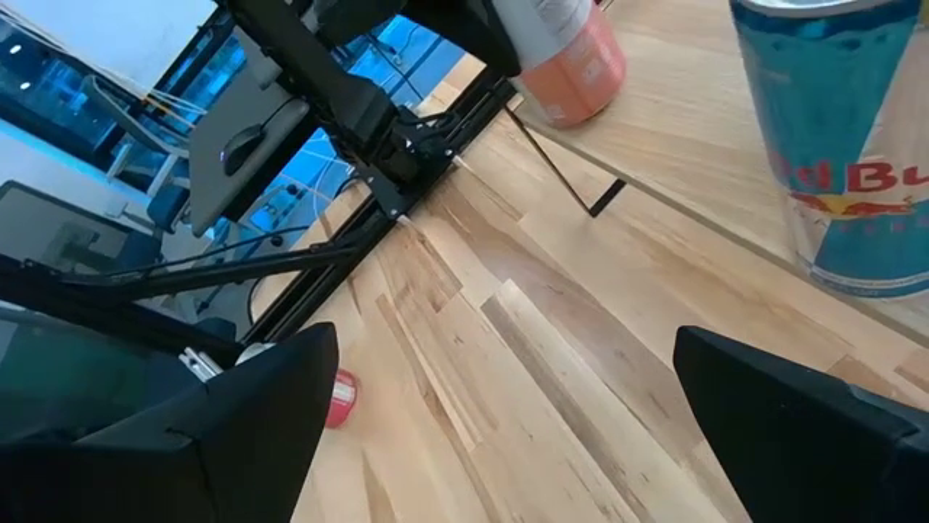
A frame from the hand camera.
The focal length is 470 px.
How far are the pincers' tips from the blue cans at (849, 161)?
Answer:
0.094 meters.
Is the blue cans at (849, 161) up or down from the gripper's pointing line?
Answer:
Up.
